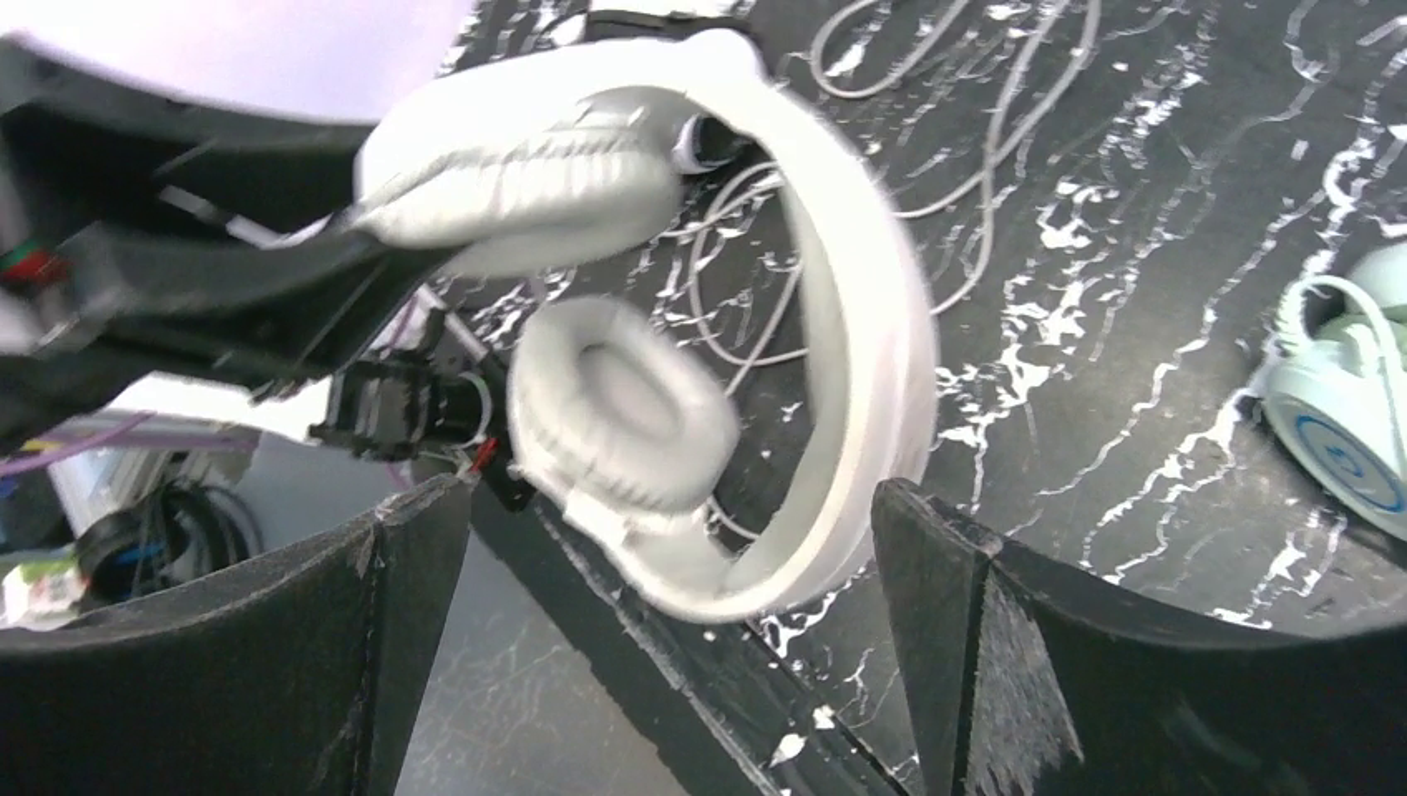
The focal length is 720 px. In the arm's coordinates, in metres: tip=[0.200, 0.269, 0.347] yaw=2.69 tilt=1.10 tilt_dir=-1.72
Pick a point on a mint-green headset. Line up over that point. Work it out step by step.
Mint-green headset: pixel (1344, 431)
Where the gripper would land: (794, 495)
Gap right in the picture ≈ 0.164 m
Gap up in the picture ≈ 0.025 m
Picture right, in the arm's axes = (cos(yaw), sin(yaw)) = (cos(2.69), sin(2.69)) = (-0.900, 0.436)
Picture up, in the arm's axes = (-sin(yaw), cos(yaw)) = (-0.436, -0.900)
Move = gap right × picture right + gap up × picture up = 0.164 × (-0.900, 0.436) + 0.025 × (-0.436, -0.900) = (-0.159, 0.049) m
Goal = tip + move = (0.200, 0.269) + (-0.159, 0.049) = (0.041, 0.318) m
Length of the move = √((-0.159)² + 0.049²) = 0.166 m
Lined up already (within 0.02 m)? 0.166 ≥ 0.02, so no
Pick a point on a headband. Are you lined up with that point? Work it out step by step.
Headband: pixel (871, 315)
Where the gripper would land: (794, 495)
Gap right in the picture ≈ 0.034 m
Gap up in the picture ≈ 0.041 m
Picture right, in the arm's axes = (cos(yaw), sin(yaw)) = (cos(2.69), sin(2.69)) = (-0.900, 0.436)
Picture up, in the arm's axes = (-sin(yaw), cos(yaw)) = (-0.436, -0.900)
Move = gap right × picture right + gap up × picture up = 0.034 × (-0.900, 0.436) + 0.041 × (-0.436, -0.900) = (-0.048, -0.022) m
Goal = tip + move = (0.200, 0.269) + (-0.048, -0.022) = (0.152, 0.247) m
Length of the move = √((-0.048)² + (-0.022)²) = 0.053 m
Lined up (within 0.02 m)? 0.053 ≥ 0.02, so no
